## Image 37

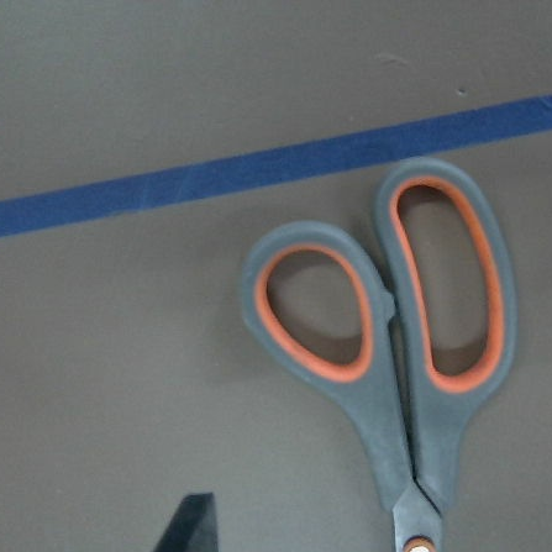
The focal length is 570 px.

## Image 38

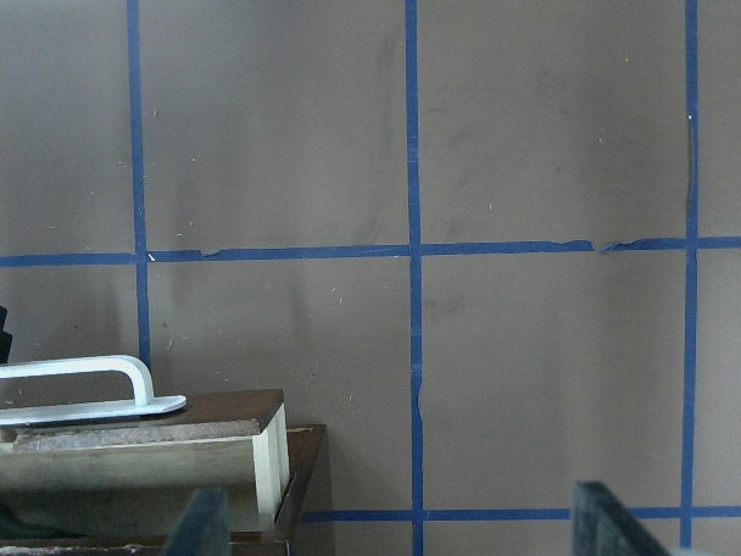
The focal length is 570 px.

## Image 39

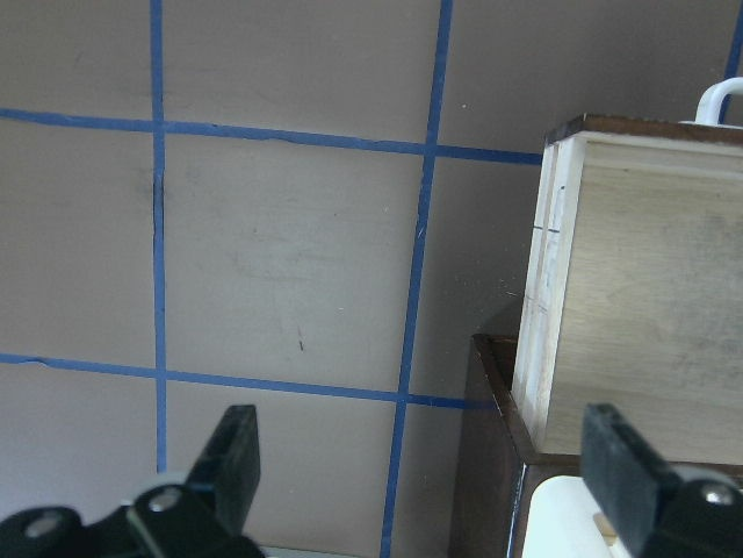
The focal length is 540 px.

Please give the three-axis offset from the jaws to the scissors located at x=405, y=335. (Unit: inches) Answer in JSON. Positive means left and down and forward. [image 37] {"left_in": -0.2, "down_in": -1.8, "forward_in": 0.5}
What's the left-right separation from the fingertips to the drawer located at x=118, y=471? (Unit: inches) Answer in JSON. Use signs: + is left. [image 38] {"left_in": 6.9}
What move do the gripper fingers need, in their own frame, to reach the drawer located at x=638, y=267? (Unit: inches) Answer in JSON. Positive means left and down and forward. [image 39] {"left_in": -6.3, "down_in": 0.0, "forward_in": 8.7}
